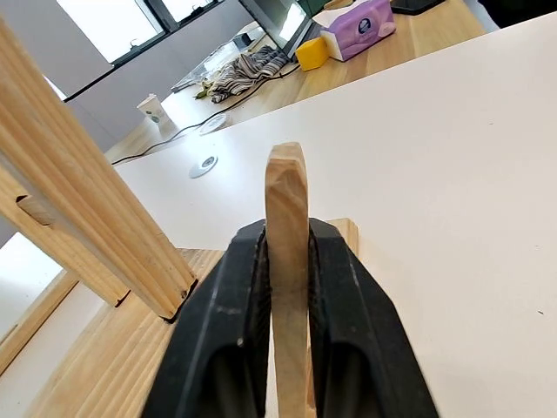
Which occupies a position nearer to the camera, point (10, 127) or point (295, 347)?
point (295, 347)

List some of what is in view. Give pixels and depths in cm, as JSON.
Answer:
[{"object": "short crossbar", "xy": [285, 174], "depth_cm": 7.6}]

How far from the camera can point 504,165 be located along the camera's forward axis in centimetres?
19.6

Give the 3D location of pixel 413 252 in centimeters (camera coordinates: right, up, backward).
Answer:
(8.7, -2.6, -18.0)

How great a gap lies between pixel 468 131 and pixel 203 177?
36.5cm

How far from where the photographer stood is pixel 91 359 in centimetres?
22.4

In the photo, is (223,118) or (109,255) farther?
(223,118)

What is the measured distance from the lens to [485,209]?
0.179 m

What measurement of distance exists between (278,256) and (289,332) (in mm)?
29

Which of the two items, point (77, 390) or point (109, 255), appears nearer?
point (109, 255)

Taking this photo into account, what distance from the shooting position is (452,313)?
14.5 cm

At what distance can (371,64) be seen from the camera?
48.9 centimetres

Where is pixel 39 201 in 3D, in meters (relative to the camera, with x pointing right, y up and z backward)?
(-0.130, 0.007, -0.139)

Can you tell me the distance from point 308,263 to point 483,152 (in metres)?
0.211

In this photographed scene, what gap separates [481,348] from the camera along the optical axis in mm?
130

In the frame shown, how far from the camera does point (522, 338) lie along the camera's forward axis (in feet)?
0.412

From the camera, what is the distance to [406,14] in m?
0.591

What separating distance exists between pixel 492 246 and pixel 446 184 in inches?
2.52
